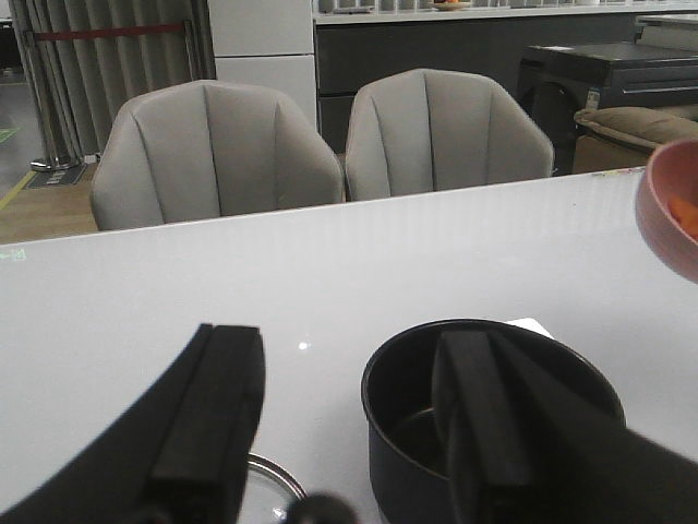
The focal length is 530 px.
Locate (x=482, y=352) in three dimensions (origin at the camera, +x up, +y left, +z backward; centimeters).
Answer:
(-2.2, -2.6, -10.6)

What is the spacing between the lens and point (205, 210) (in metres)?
1.139

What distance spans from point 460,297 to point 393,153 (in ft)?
2.071

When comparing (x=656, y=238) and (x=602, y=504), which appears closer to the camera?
(x=602, y=504)

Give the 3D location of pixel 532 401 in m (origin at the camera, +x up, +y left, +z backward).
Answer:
(-0.026, -0.029, -0.086)

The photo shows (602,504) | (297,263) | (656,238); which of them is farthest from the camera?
(297,263)

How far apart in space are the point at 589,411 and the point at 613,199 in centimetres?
93.1

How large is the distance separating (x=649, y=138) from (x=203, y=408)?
1.824 meters

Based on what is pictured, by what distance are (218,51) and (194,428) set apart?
3239 millimetres

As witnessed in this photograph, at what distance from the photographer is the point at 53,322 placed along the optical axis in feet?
2.007

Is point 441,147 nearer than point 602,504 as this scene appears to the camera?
No

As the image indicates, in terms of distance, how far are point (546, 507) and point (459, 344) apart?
3.5 cm

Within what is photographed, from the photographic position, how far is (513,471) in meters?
0.081

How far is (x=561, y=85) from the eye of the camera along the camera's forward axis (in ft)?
6.965

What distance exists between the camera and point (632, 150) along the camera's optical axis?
167.8cm

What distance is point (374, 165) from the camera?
1.163 metres

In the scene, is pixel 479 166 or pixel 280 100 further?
pixel 479 166

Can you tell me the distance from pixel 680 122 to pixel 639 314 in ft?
4.153

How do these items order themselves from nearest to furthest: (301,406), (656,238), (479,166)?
(656,238) → (301,406) → (479,166)

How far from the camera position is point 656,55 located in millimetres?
1989

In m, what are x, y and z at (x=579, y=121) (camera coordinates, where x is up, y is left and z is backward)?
(0.406, -0.804, -1.884)

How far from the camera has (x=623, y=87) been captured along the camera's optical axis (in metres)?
1.899

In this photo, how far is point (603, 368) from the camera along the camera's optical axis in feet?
1.699
